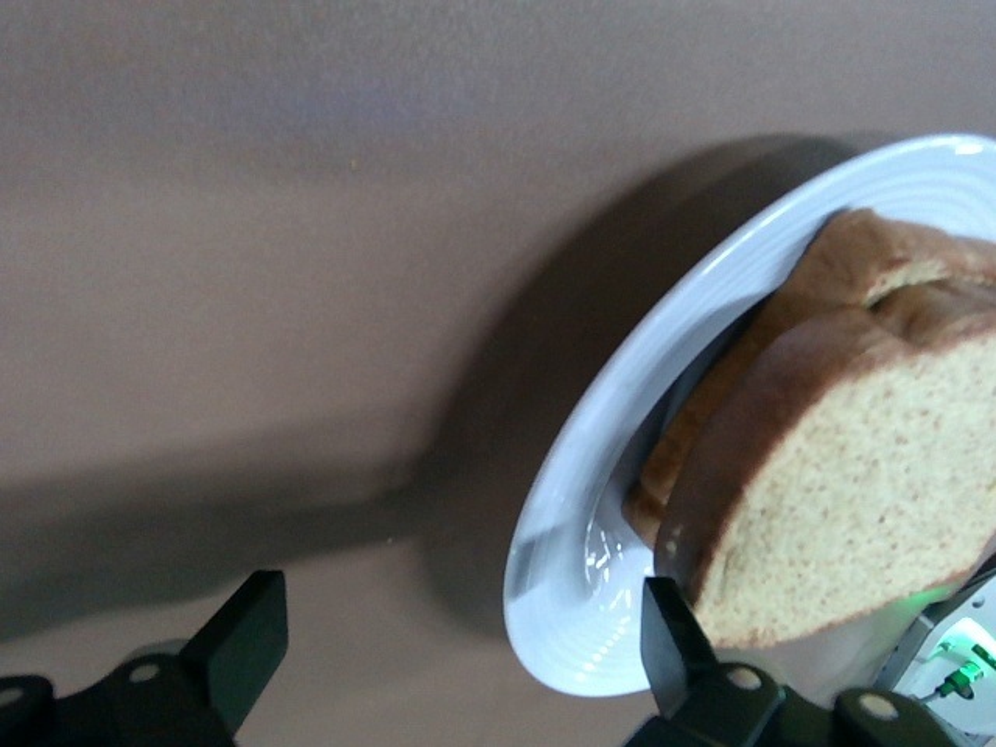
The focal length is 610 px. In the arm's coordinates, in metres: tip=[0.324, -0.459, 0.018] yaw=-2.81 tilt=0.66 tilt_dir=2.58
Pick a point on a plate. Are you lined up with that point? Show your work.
Plate: at (579, 564)
Where the gripper would land, going straight down: (425, 531)
Error right in the image ≈ 0.042 m
Error up in the image ≈ -0.012 m
Image right, in the arm's axes = (cos(yaw), sin(yaw)) = (cos(-2.81), sin(-2.81)) = (-0.946, -0.326)
Image up, in the arm's axes = (-sin(yaw), cos(yaw)) = (0.326, -0.946)
Move = error right × image right + error up × image up = 0.042 × (-0.946, -0.326) + (-0.012) × (0.326, -0.946) = (-0.044, -0.002) m
New position = tip + move = (0.324, -0.459) + (-0.044, -0.002) = (0.280, -0.461) m
Distance to move = √((-0.044)² + (-0.002)²) = 0.044 m
Lined up (within 0.02 m)? 0.044 ≥ 0.02, so no
